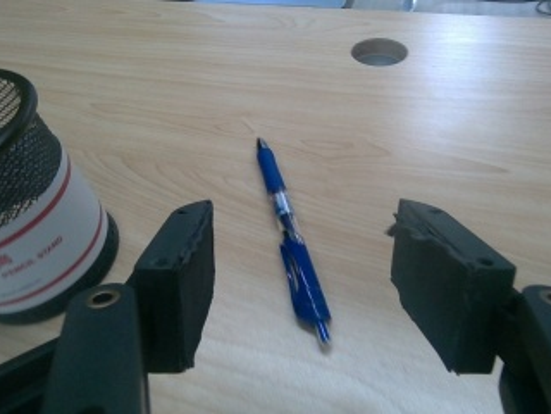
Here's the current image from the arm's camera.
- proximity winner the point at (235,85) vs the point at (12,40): point at (235,85)
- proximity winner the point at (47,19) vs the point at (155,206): point at (155,206)
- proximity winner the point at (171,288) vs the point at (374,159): point at (171,288)
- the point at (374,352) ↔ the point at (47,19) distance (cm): 53.1
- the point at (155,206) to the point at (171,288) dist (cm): 18.3
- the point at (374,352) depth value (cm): 17.2
